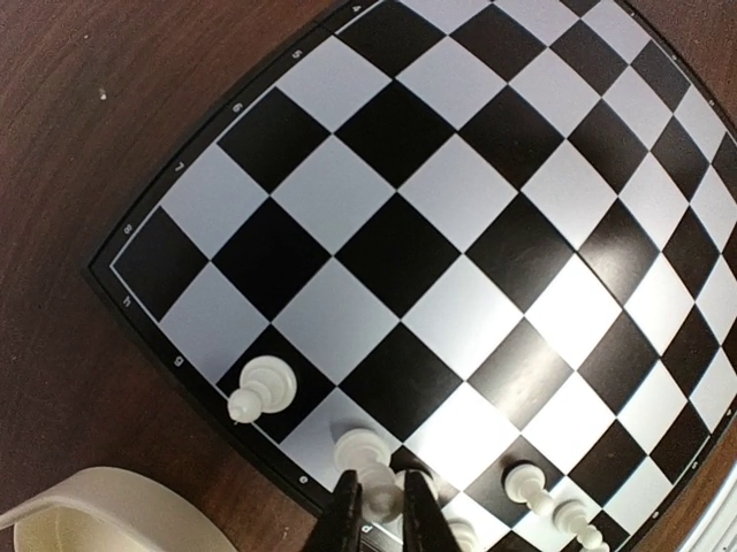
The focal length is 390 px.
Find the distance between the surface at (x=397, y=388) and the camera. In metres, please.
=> 0.131
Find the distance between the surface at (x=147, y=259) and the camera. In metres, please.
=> 0.129
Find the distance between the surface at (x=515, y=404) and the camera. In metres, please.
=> 0.132
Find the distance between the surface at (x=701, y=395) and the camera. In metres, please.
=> 0.135
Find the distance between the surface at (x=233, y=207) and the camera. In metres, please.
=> 0.130
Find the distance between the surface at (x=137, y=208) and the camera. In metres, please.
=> 0.129
